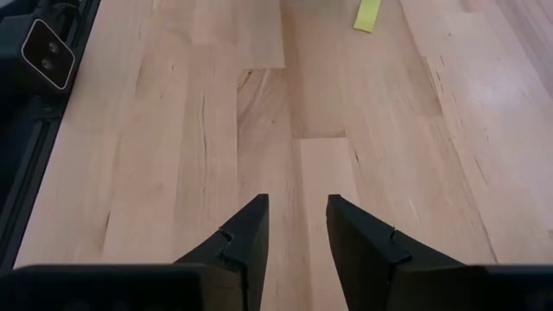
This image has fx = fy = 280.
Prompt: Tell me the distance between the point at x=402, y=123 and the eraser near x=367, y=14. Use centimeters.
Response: 14cm.

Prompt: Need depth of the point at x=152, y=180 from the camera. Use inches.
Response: 8in.

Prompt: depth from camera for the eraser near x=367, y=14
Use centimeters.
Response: 31cm.

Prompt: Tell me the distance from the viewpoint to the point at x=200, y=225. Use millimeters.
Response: 200mm.

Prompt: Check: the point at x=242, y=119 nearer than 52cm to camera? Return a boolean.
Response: True

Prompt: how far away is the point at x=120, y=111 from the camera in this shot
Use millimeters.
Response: 238mm.

